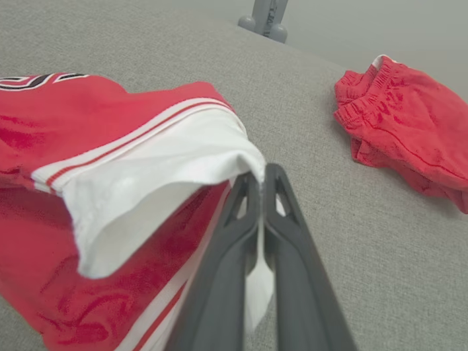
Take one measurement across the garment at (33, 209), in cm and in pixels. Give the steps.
Actual size ≈ 12.8 cm
Edges: (18, 310), (54, 73)
Size in the image = √((54 - 18)² + (310 - 73)²) = 240 px
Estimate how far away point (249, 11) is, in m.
0.704
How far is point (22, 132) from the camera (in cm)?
15.5
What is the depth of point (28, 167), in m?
0.139
